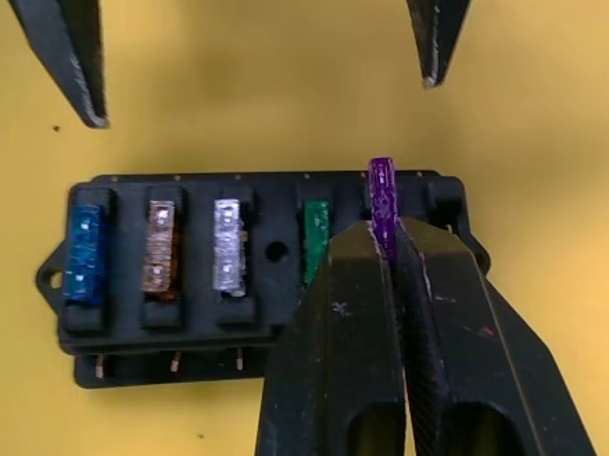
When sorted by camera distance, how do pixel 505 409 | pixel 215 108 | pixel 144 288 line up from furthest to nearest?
pixel 215 108, pixel 144 288, pixel 505 409

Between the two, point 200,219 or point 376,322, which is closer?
point 376,322

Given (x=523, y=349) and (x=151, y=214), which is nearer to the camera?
(x=523, y=349)

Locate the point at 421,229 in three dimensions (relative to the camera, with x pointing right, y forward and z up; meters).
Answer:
(0.019, 0.090, 0.000)

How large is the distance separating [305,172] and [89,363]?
0.066 metres

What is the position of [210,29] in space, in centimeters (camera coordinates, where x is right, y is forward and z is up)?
(-2.8, 15.9, 5.9)

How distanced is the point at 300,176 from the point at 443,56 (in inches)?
1.63

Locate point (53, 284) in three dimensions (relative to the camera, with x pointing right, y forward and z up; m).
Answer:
(-0.060, 0.134, -0.013)

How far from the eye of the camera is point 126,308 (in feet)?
0.379

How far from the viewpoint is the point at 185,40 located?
6.18 inches

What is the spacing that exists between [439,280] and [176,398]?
0.087m

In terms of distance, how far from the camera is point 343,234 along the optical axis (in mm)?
90

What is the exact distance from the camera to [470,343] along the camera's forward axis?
0.211 feet

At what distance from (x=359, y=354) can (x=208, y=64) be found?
0.384 ft

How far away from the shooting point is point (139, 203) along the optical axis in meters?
0.121

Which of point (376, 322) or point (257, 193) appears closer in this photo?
point (376, 322)

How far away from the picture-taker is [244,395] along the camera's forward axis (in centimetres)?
13.7

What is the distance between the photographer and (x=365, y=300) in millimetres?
69

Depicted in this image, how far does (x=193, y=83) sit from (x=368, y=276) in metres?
0.102

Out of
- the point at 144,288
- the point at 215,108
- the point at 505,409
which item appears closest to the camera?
the point at 505,409

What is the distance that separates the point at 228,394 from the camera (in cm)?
13.7

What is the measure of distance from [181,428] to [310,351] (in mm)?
81

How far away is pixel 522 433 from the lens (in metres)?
0.057
